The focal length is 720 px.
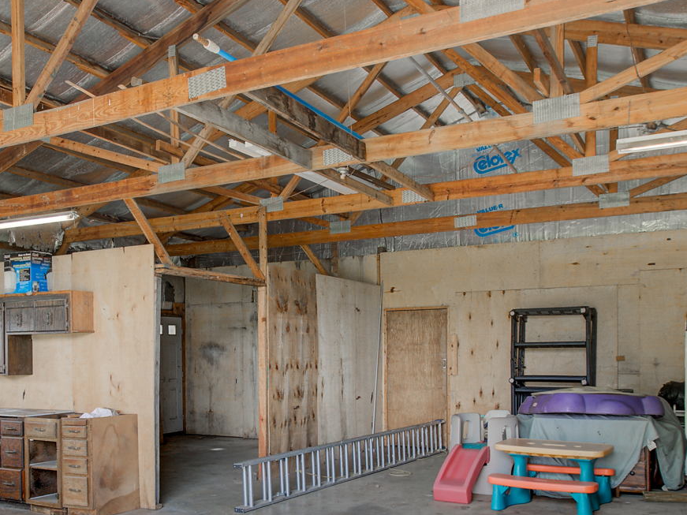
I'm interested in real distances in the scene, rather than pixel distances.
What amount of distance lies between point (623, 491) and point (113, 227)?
302 inches

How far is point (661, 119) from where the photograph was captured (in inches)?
230

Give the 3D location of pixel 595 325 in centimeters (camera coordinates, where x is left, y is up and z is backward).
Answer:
(-354, -104, -1079)

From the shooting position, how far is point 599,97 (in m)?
6.36

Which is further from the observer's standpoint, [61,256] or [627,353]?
[627,353]

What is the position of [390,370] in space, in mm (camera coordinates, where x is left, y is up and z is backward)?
(-748, -1970, -12335)

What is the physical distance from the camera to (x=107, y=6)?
642 cm

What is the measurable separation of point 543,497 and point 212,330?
7.41 meters

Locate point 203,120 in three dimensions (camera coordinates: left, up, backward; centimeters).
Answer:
(105, 98, -543)

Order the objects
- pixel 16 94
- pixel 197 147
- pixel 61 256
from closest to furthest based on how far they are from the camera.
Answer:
1. pixel 16 94
2. pixel 197 147
3. pixel 61 256

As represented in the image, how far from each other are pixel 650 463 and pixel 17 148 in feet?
25.8

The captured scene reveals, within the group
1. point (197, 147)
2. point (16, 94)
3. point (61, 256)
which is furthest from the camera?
point (61, 256)

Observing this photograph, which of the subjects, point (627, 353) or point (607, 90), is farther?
point (627, 353)

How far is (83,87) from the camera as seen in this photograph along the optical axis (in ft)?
24.6

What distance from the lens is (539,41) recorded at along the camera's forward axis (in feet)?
21.8

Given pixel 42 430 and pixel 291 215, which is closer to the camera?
pixel 42 430

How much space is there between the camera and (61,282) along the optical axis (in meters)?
8.00

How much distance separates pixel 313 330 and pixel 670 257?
5035mm

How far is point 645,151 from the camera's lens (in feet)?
22.8

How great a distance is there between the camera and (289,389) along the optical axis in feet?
30.6

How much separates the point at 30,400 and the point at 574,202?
802cm

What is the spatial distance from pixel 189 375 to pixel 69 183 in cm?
509

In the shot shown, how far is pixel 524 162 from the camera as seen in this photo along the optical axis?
37.4 ft
